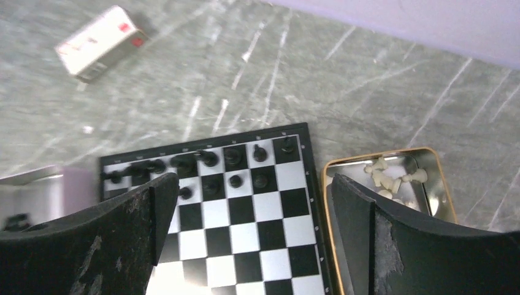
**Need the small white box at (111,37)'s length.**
114 millimeters.

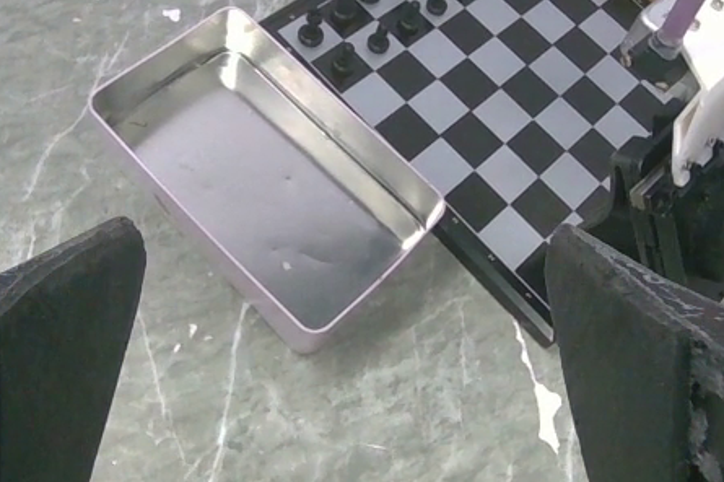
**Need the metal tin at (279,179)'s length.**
198 millimeters.

